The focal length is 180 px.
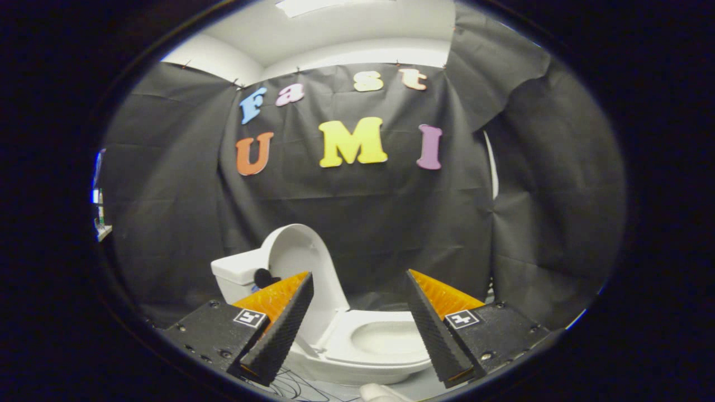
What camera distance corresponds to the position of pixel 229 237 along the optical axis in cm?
105.1

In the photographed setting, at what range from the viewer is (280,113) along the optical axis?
42.13 inches

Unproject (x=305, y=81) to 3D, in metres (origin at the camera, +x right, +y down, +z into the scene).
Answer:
(-0.456, -1.114, 1.047)

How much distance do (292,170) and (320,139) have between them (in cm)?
28.3

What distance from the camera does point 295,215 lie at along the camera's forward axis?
109.6 cm

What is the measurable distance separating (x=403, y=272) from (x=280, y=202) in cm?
96.1

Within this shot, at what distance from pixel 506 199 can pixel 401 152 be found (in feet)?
2.31

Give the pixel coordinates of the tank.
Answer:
[237, 276]

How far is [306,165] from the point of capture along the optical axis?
3.511ft

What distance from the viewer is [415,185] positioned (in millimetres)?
1042

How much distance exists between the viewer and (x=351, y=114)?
1039mm

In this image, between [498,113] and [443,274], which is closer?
[498,113]

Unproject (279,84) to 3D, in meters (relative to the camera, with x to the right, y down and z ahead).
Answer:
(-0.708, -1.159, 1.057)

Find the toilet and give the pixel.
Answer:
[368,346]

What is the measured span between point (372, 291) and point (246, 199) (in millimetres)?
1151

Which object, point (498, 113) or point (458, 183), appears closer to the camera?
point (498, 113)

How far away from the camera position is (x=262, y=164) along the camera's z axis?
107.2cm

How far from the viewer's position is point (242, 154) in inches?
42.00
